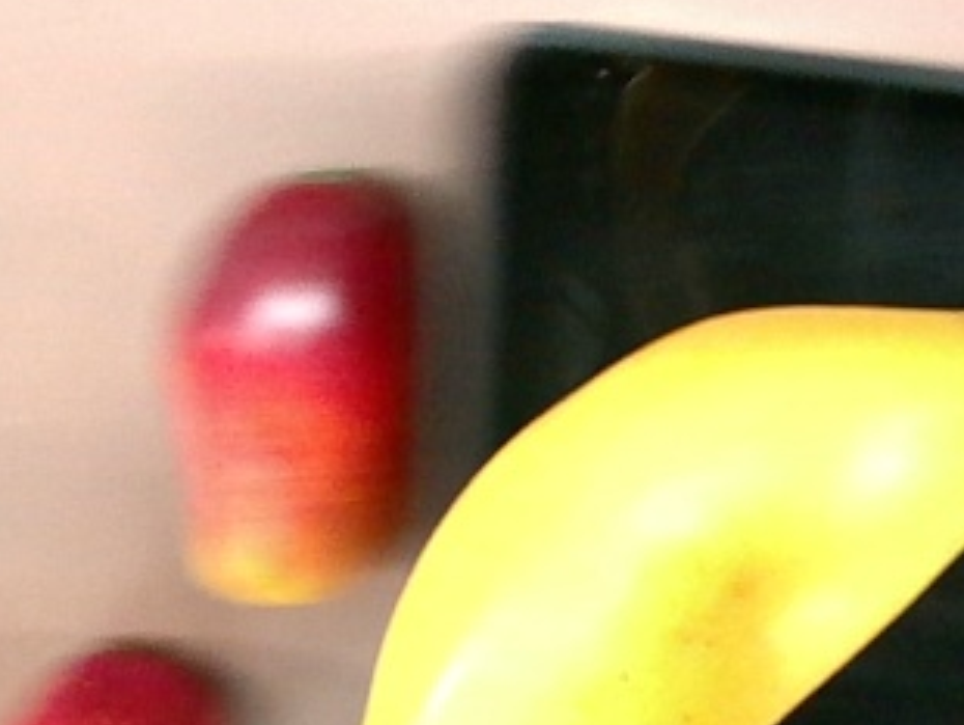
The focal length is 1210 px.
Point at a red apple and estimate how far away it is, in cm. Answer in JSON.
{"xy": [296, 340], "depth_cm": 28.6}
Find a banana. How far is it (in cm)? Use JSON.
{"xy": [716, 521], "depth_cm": 10.6}
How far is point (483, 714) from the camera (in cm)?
11.0
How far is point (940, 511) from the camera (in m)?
0.108
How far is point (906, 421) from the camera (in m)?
0.107
